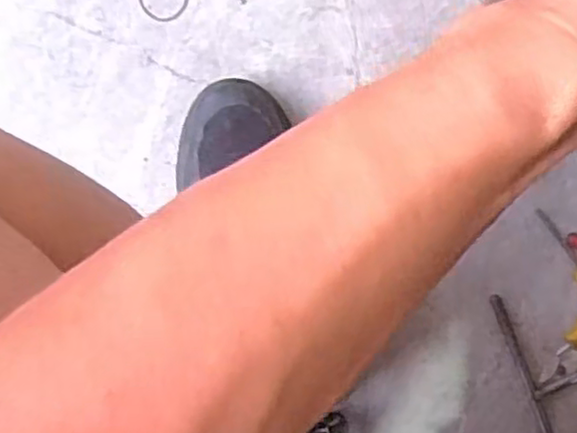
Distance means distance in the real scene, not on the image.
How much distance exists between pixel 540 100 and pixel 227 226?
9.7 centimetres

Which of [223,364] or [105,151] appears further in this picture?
[105,151]

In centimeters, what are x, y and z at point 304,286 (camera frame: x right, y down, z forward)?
(0.4, 1.8, 18.2)

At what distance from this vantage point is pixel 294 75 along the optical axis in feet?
2.034

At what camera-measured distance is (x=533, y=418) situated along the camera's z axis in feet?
2.029

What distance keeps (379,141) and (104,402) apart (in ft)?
0.324

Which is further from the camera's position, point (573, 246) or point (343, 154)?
point (573, 246)

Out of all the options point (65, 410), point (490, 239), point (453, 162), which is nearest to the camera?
point (65, 410)

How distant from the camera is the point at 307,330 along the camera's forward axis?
18.3 centimetres

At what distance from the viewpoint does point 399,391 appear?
2.030ft

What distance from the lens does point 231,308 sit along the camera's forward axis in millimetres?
176

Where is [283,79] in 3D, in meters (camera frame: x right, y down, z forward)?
(-0.004, -0.120, 0.619)

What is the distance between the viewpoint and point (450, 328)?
617mm

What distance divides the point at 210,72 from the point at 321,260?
0.462 metres

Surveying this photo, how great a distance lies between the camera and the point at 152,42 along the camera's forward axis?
2.048 feet

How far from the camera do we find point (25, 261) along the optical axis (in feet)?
0.814

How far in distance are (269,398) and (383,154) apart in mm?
73

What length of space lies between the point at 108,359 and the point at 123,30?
505 mm

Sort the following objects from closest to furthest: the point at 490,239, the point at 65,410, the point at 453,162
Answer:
the point at 65,410, the point at 453,162, the point at 490,239

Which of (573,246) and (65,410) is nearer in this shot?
(65,410)

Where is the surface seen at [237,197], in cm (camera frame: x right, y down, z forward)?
(-1.4, -0.5, 19.3)

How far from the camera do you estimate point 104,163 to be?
0.621 metres
